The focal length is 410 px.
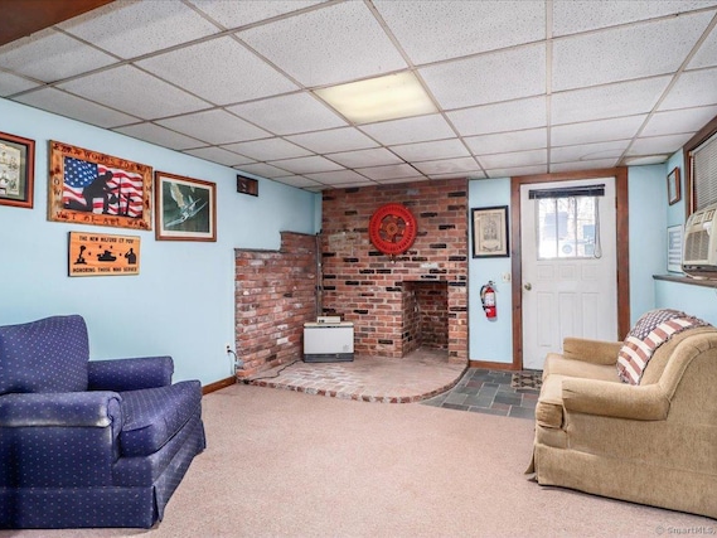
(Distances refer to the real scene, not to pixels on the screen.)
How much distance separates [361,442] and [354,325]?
2.66 m

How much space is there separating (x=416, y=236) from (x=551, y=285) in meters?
1.66

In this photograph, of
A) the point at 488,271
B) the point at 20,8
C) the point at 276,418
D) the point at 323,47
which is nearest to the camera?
the point at 20,8

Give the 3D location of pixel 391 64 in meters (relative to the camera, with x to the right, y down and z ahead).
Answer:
(0.17, -1.07, 2.18)

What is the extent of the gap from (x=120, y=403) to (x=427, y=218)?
12.7ft

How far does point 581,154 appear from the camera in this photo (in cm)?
385

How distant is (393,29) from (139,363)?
97.9 inches

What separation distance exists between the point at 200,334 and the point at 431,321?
10.4 feet

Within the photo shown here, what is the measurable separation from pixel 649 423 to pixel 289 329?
384cm

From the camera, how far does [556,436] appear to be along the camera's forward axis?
2.25 meters

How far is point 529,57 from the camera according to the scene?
208cm

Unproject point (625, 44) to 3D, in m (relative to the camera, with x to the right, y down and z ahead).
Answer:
(1.27, -1.07, 1.95)

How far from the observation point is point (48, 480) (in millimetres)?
1996

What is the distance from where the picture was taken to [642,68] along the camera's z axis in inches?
86.2

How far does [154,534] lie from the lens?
1.94 m

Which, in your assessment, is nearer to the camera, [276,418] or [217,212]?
[276,418]

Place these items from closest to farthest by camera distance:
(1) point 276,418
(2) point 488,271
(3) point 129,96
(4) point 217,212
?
(3) point 129,96 → (1) point 276,418 → (4) point 217,212 → (2) point 488,271

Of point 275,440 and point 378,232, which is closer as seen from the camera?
point 275,440

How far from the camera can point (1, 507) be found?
1.99m

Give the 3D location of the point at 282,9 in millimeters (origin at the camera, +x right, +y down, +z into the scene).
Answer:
(-310, -1069, 1714)

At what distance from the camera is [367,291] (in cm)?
543

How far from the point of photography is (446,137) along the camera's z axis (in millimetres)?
3357

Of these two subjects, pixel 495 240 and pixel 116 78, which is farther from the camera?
pixel 495 240
